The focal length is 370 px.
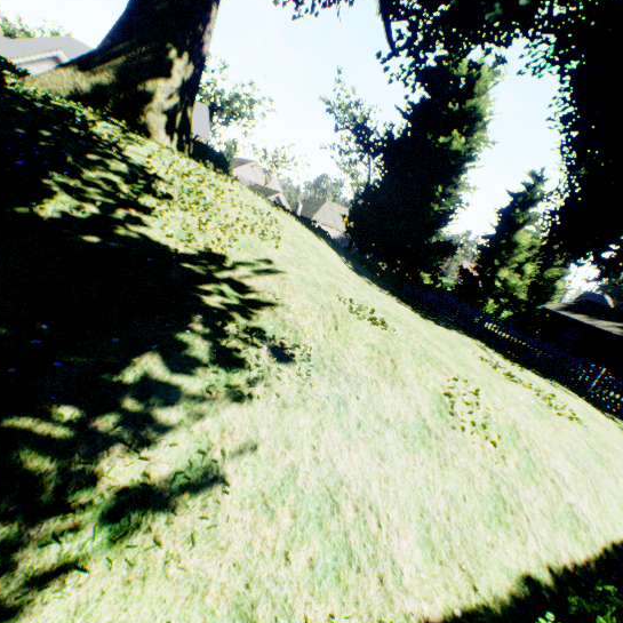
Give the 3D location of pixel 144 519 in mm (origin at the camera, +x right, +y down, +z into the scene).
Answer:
(-1539, 1936, 3424)

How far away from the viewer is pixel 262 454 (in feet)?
14.1

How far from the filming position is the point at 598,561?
5.40m

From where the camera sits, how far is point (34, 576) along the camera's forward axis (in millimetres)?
2901

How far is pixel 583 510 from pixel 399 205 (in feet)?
118

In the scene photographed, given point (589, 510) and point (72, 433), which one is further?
point (589, 510)

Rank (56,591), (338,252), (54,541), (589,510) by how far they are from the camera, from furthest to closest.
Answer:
(338,252) → (589,510) → (54,541) → (56,591)

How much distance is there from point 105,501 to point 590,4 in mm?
25570

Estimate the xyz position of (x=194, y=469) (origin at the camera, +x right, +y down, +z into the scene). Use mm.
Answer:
(-1232, 1688, 3920)

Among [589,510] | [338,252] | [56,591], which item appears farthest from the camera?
[338,252]

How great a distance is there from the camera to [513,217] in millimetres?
36541

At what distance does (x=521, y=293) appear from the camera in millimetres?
41928

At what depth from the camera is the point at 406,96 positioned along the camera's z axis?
66.5 feet

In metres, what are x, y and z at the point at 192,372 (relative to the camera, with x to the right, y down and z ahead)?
(-1.53, 0.80, 4.82)

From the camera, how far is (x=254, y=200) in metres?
12.5

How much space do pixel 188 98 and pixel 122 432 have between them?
1179 centimetres

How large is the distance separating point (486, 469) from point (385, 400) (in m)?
1.90

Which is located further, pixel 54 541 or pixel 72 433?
pixel 72 433

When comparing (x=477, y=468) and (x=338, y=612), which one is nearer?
(x=338, y=612)

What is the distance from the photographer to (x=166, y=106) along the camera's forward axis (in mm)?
11445

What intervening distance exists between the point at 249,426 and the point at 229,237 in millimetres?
5222

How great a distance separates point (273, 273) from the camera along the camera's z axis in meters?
7.99

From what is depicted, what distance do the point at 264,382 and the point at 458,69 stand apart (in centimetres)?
4317
